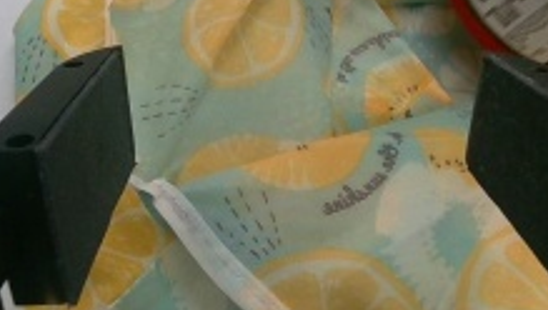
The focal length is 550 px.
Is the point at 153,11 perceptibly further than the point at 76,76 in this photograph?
Yes

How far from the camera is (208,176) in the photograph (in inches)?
5.24

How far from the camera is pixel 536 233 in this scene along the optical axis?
0.294 feet

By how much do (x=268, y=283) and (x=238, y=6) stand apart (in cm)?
7.5

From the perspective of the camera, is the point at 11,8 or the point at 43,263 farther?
the point at 11,8

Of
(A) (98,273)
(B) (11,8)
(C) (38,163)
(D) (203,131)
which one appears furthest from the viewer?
(B) (11,8)

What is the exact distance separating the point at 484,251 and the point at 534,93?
6.2cm

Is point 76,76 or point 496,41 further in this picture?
point 496,41

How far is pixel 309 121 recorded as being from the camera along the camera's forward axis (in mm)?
160

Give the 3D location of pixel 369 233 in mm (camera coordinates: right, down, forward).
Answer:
(23, 19, 136)

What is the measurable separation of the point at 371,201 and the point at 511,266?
0.037m

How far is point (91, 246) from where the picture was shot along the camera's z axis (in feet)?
0.284

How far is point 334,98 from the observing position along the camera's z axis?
0.567ft

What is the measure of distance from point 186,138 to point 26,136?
0.230ft

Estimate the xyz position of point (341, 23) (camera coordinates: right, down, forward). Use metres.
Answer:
(0.024, -0.046, 0.188)

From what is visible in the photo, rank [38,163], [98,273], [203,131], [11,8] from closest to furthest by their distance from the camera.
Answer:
[38,163], [98,273], [203,131], [11,8]

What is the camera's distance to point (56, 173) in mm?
73

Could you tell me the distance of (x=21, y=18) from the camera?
0.523 ft

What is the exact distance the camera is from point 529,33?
174 mm

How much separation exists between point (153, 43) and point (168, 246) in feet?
0.175

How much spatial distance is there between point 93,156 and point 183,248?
0.155 ft

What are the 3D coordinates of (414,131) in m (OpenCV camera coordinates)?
(0.040, -0.007, 0.156)

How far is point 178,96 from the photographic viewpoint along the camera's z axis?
0.140 m
